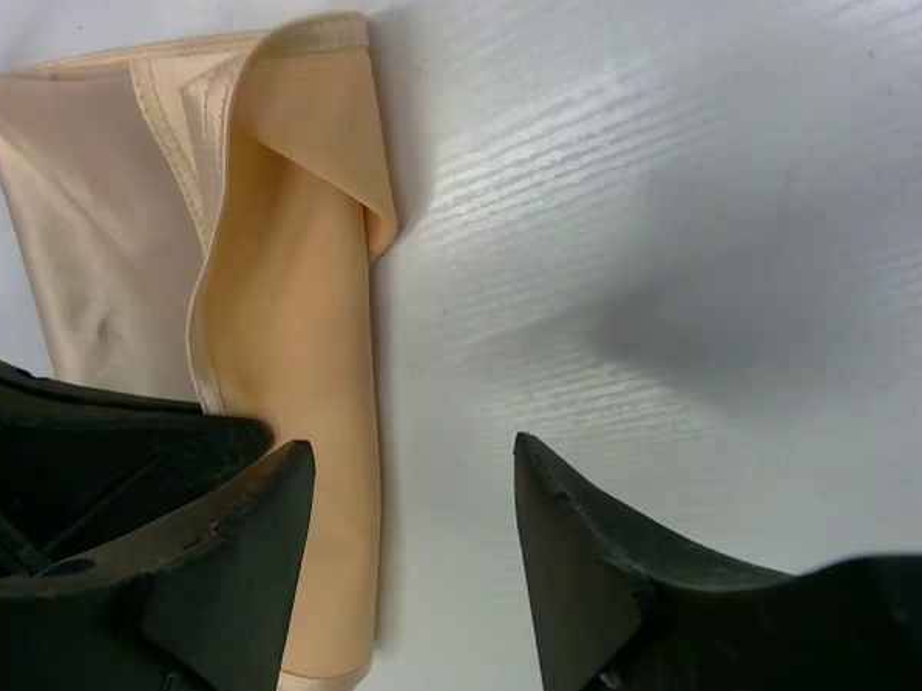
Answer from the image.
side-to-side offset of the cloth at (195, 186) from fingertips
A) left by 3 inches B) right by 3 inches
A
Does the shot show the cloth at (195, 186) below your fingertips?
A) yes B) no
B
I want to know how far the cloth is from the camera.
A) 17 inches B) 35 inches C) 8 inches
C
